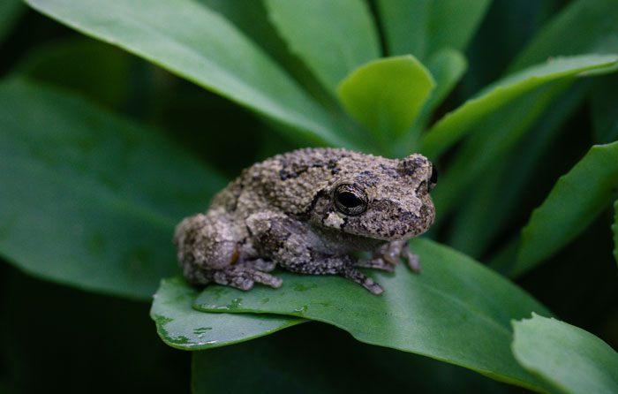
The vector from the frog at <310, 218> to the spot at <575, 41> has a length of 5.0 centimetres.
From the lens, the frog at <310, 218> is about 12.7 centimetres away.
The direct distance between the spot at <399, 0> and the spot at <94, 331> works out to 7.8 centimetres.
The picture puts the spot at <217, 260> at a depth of 12.3 centimetres.
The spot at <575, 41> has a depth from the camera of 12.8 centimetres.
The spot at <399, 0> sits 12.9 centimetres from the camera.
